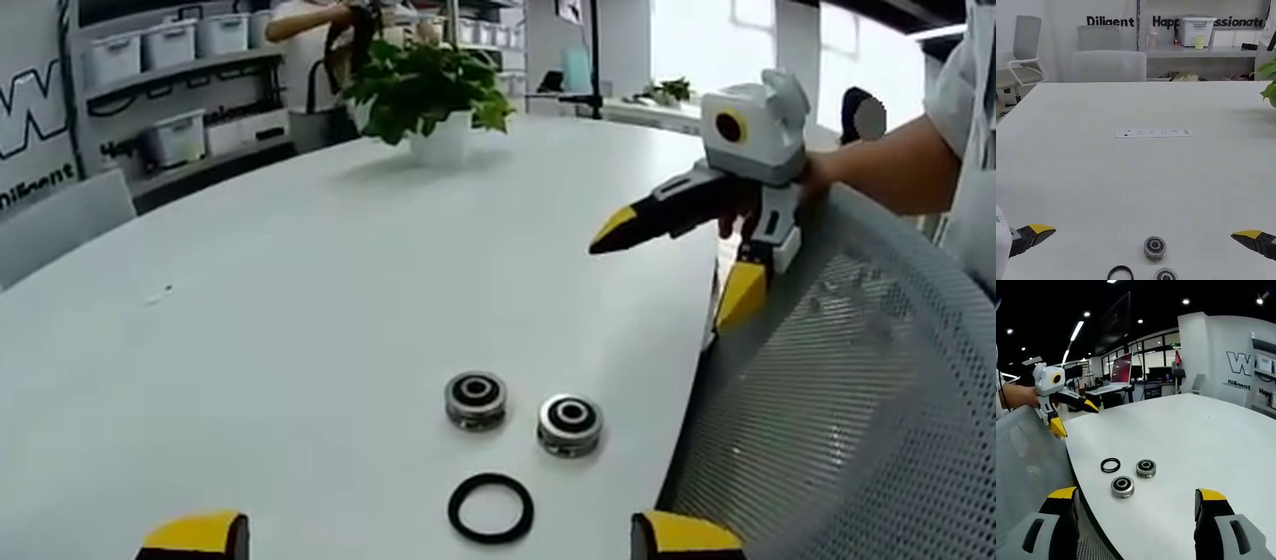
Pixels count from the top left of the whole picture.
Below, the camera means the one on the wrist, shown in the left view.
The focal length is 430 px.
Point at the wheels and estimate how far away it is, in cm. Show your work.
Pixel: (474, 400)
Opposite edges: (445, 400), (506, 400)
Size in the image = 506 - 445 = 61 px
Actual size ≈ 4.0 cm
Depth = focal length · actual size / size in the image = 430 · 4.0 / 61 = 28.2 cm
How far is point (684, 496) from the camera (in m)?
0.248
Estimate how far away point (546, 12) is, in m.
4.455
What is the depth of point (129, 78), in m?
1.322
